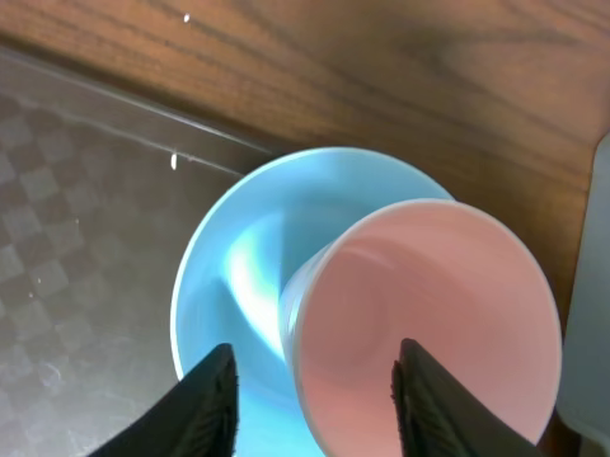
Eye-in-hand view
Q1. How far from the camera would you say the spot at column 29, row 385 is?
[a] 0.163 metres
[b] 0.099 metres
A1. a

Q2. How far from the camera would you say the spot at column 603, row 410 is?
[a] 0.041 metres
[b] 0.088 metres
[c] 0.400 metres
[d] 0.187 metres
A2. d

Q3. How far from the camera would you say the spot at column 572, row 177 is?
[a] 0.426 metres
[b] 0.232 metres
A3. b

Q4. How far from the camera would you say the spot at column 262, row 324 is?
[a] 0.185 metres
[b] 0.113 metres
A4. a

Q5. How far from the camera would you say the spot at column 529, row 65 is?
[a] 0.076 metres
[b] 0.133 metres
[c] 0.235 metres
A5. c

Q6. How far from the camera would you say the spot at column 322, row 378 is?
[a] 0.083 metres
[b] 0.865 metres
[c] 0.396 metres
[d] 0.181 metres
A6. d

